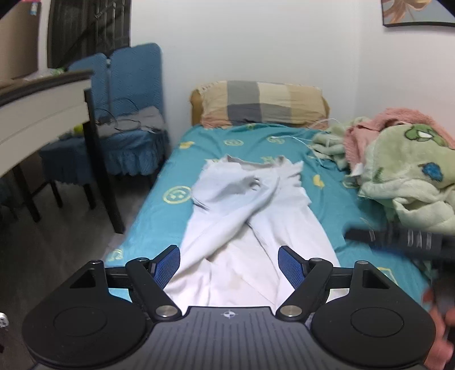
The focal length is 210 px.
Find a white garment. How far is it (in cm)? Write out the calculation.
Pixel: (250, 210)
Opposite edges: (184, 234), (325, 233)
Size in pixels = √((325 − 184)² + (234 − 233)²) = 141 px
Actual size ≈ 25.4 cm
Depth = focal length × actual size / size in pixels = 210 × 25.4 / 141 = 37.8 cm
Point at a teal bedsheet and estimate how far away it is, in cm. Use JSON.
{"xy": [158, 226], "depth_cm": 42.1}
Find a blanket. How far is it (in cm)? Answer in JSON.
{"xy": [409, 170], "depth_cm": 33.9}
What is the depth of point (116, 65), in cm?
102.4
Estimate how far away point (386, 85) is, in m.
0.823
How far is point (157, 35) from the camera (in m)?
0.988
